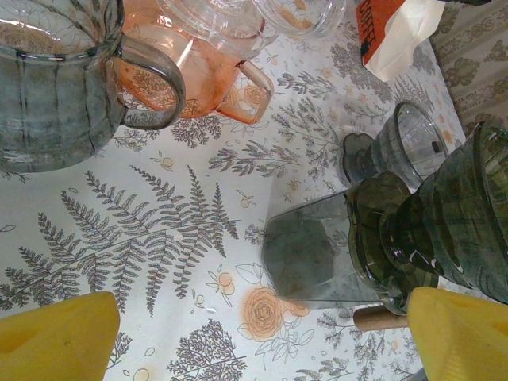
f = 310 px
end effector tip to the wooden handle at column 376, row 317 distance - 219 mm
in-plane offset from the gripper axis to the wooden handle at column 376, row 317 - right: 103 mm, down: 146 mm
